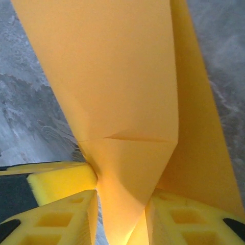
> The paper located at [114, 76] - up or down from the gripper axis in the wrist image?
up
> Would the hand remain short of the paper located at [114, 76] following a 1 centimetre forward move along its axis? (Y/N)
Y
